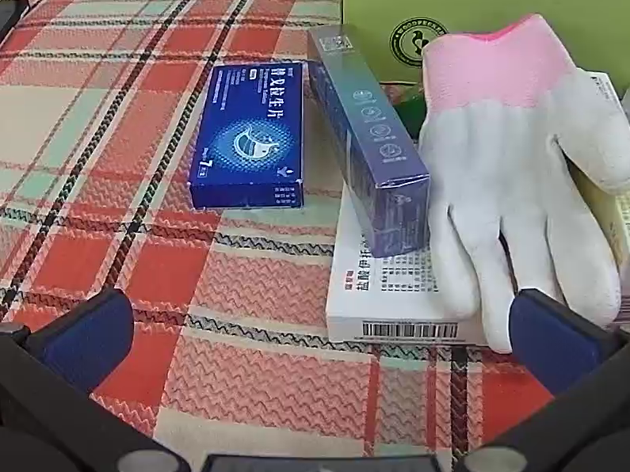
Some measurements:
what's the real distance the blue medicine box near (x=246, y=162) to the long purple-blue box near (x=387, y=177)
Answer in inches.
3.7 inches
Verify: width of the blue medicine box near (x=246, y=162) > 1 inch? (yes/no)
Yes.
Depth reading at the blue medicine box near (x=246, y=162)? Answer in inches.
It's about 11.4 inches away.
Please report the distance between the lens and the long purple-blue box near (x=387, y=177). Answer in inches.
Maybe 8.7 inches.
